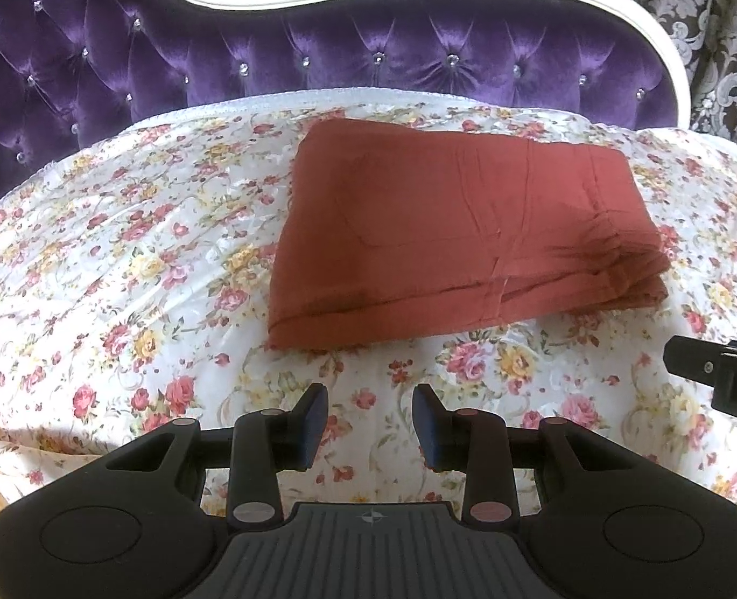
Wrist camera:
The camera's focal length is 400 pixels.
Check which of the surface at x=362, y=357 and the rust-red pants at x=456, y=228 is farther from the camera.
It would be the rust-red pants at x=456, y=228.

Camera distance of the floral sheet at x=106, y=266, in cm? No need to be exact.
Looks like 31 cm.

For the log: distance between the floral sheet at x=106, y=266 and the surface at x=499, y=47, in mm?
Best guess: 535 mm.

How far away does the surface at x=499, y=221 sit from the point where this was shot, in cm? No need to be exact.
Roughly 29 cm from the viewpoint.

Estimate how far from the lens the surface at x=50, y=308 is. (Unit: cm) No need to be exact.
Maybe 28 cm.

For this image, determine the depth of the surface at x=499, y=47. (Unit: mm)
About 442 mm.

